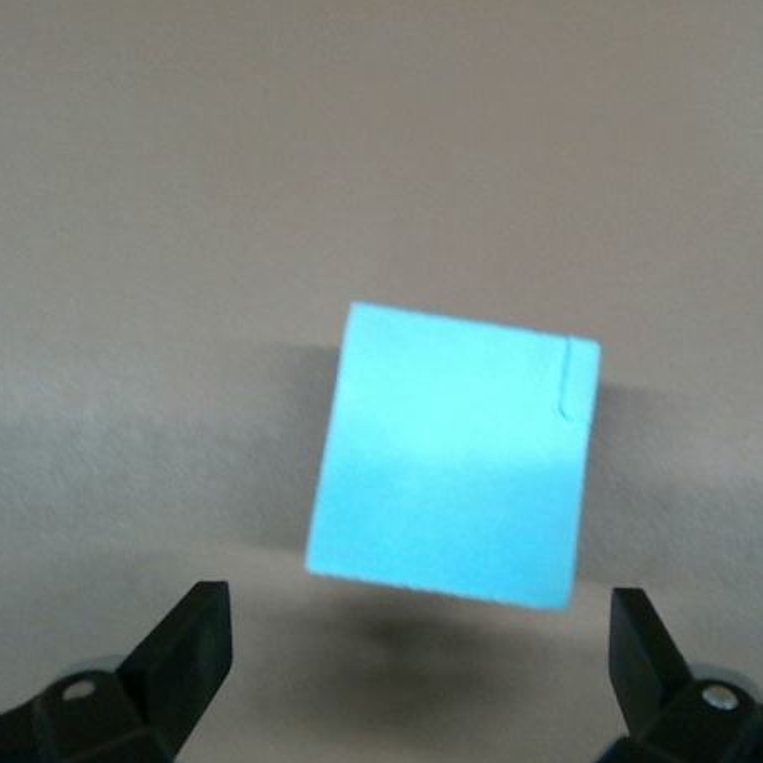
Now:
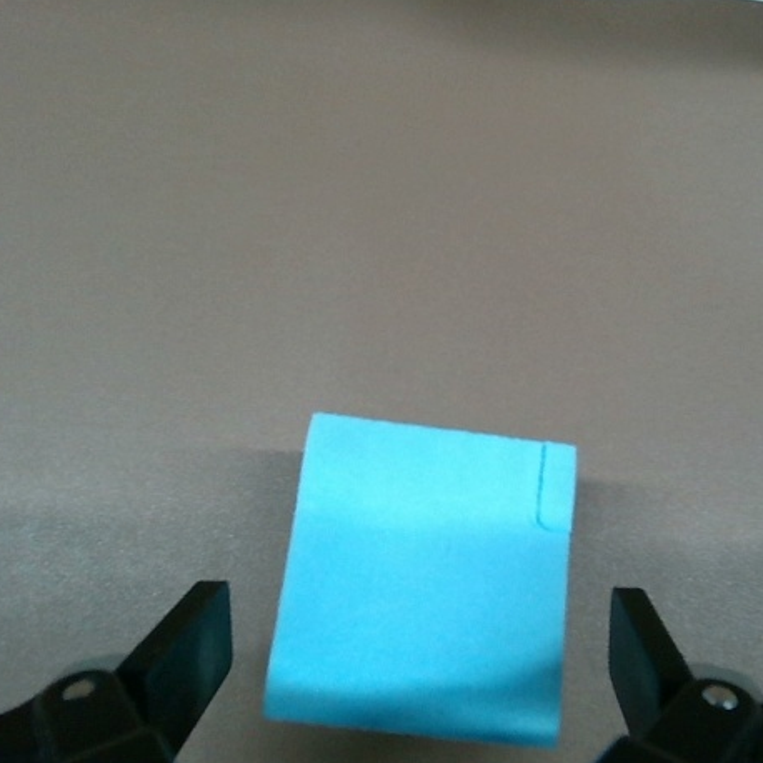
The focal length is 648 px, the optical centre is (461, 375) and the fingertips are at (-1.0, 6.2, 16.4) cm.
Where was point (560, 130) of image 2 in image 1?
[602, 33]
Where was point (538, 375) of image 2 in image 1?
[567, 279]
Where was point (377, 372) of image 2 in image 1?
[411, 272]
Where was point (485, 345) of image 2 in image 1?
[517, 249]
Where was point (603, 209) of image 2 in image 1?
[642, 117]
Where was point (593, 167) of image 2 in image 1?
[634, 73]
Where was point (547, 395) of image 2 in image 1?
[575, 299]
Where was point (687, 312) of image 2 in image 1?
[719, 224]
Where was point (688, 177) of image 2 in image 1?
[731, 86]
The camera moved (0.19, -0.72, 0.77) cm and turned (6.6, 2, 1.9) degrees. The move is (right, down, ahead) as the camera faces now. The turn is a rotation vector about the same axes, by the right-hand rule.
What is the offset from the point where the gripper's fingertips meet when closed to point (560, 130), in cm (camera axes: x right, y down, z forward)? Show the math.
In image 1: (602, 33)
Lens distortion: small
Without the rotation = (602, 33) rotated by (-6.6, -2, -1.9) degrees = (562, 121)
Disparity in y = 121 − 130 = -9 px, too small to triangulate
Depth ≈ 23.7 cm
Right of the camera = (x − centre x) × depth / focal length = (560 − 461) × 23.7 / 648 = 3.6 cm
Down from the camera = (y − centre y) × depth / focal length = (130 − 375) × 23.7 / 648 = -9.0 cm
From the fingertips = (right, down, depth) − fingertips = (3.6, -9.0, 23.7) − (-1.0, 6.2, 16.4) = (4.6, -15.2, 7.3) cm
Between the fingers? no
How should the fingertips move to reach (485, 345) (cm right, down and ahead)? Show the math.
In image 1: (517, 249)
Lens distortion: small
Without the rotation = (517, 249) rotated by (-6.6, -2, -1.9) degrees = (491, 324)
Disparity in y = 324 − 345 = -21 px
Pixels from centre = 324 − 375 = -51 px
Depth = (focal length × move down − pixels from centre × move ahead) / disparity = (648 × (-0.72) − (-51) × 0.77) / (-21) = (-466.56 − (-39.27)) / (-21) = -427.29 / (-21) = 20.3 cm
Right of the camera = (x − centre x) × depth / focal length = (485 − 461) × 20.3 / 648 = 0.8 cm
Down from the camera = (y − centre y) × depth / focal length = (345 − 375) × 20.3 / 648 = -0.9 cm
From the fingertips = (right, down, depth) − fingertips = (0.8, -0.9, 20.3) − (-1.0, 6.2, 16.4) = (1.8, -7.1, 3.9) cm
Between the fingers? no
